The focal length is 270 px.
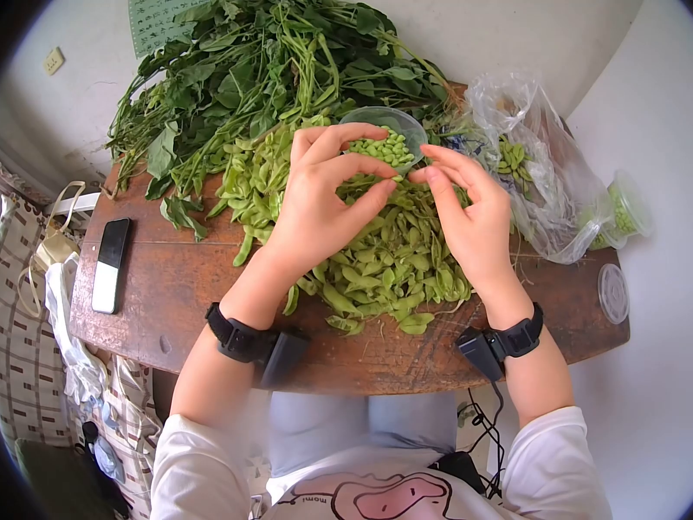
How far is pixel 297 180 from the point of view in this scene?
20.4 centimetres

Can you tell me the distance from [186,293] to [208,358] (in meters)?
0.133

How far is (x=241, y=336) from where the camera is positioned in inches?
8.64

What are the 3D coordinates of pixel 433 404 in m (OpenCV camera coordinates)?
(0.160, 0.275, 0.431)

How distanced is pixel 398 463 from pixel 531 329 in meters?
0.275

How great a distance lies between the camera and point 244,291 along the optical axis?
0.227 m

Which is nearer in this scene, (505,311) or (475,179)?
(475,179)

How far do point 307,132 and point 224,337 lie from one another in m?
0.197

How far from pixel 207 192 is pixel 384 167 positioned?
28.2 cm

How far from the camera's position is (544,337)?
0.221m

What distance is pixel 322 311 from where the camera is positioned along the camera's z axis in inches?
11.92

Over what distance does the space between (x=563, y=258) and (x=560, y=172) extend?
195 millimetres

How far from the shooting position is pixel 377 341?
29.4cm

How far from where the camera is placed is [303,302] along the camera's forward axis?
0.305 metres

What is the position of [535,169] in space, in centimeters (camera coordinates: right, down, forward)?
(32.5, -15.9, 35.7)

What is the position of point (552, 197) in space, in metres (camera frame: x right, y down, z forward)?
(0.360, -0.111, 0.355)

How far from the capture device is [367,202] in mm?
223

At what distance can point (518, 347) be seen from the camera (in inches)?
8.63

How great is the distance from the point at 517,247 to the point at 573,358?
0.208 metres
